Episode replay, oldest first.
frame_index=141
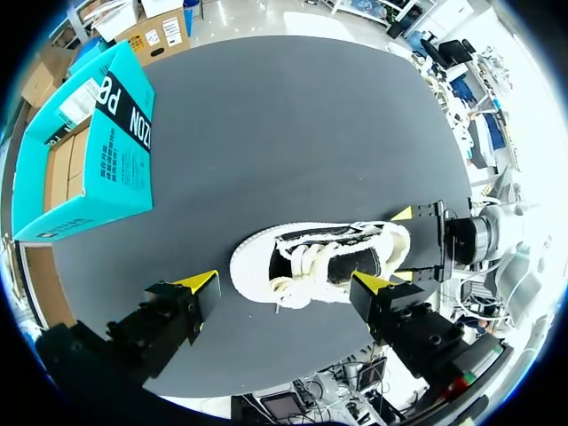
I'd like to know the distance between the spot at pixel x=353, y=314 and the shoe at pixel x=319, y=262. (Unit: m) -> about 0.176 metres
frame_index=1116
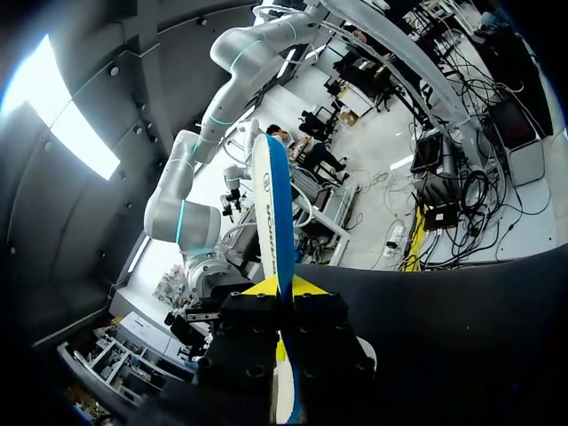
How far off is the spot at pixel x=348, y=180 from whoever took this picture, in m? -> about 2.364 metres
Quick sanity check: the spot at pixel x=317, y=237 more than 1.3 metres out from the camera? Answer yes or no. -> yes
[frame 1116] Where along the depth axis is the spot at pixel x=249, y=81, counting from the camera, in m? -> about 0.366 metres
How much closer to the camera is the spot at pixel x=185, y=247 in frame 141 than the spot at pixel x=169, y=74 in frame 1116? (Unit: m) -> 1.789 metres
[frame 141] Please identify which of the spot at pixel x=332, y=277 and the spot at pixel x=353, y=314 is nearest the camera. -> the spot at pixel x=332, y=277
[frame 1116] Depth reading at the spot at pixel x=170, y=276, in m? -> about 3.751 metres
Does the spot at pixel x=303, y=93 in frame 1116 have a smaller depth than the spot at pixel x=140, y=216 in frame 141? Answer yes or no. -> no
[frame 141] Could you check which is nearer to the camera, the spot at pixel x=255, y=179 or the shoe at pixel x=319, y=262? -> the shoe at pixel x=319, y=262
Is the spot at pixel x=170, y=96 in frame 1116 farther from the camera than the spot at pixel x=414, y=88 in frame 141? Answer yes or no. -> yes
